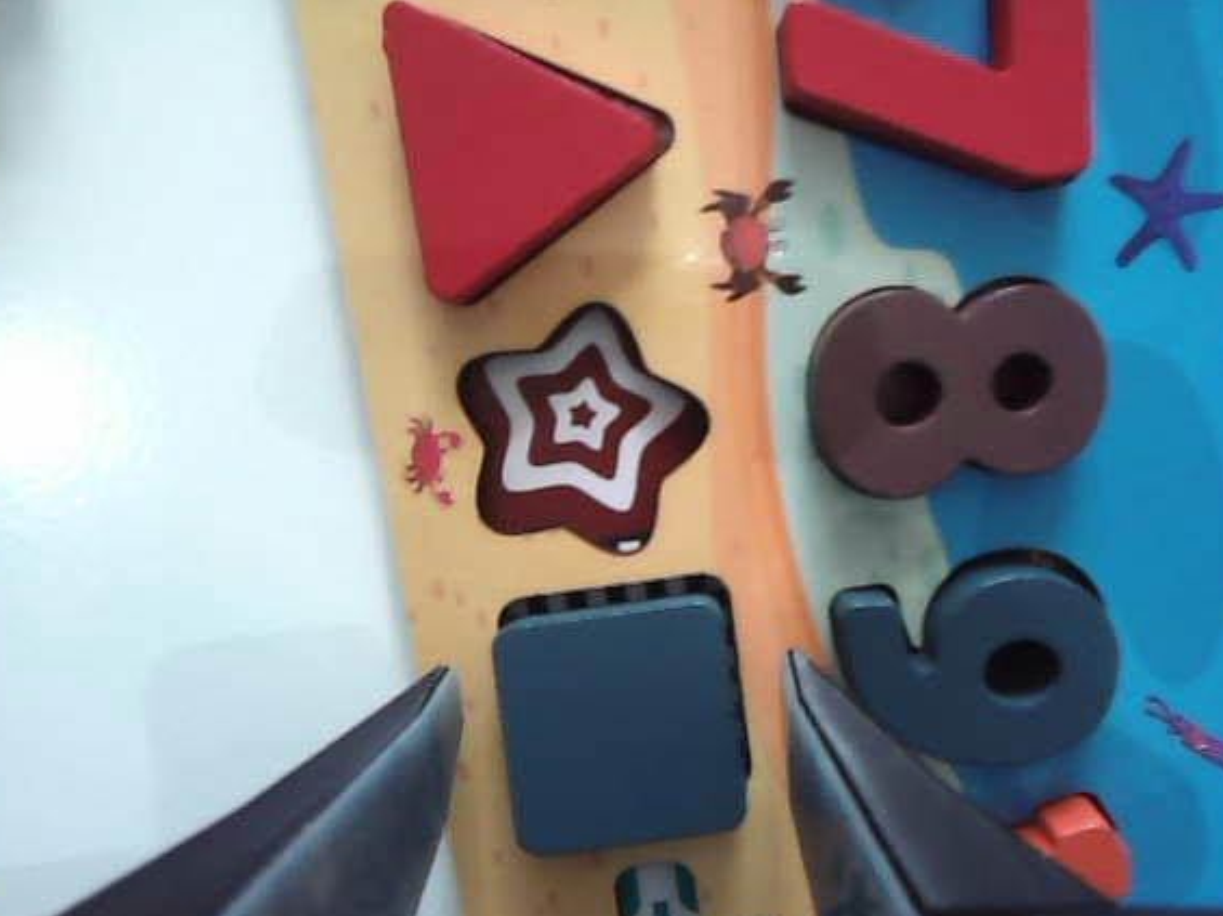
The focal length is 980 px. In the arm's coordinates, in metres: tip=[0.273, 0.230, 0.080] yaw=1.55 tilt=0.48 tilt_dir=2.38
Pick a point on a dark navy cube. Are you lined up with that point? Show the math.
Dark navy cube: pixel (624, 722)
Where the gripper would land: (618, 687)
Gap right in the image ≈ 0.001 m
Gap up in the image ≈ -0.005 m
Image right, in the arm's axes = (cos(yaw), sin(yaw)) = (cos(1.55), sin(1.55)) = (0.021, 1.000)
Image up, in the arm's axes = (-sin(yaw), cos(yaw)) = (-1.000, 0.021)
Move = gap right × image right + gap up × image up = 0.001 × (0.021, 1.000) + (-0.005) × (-1.000, 0.021) = (0.005, 0.001) m
Target = tip + move = (0.273, 0.230) + (0.005, 0.001) = (0.278, 0.231) m
Distance to move = √(0.005² + 0.001²) = 0.005 m
Lined up (within 0.02 m)? 0.005 < 0.02, so yes
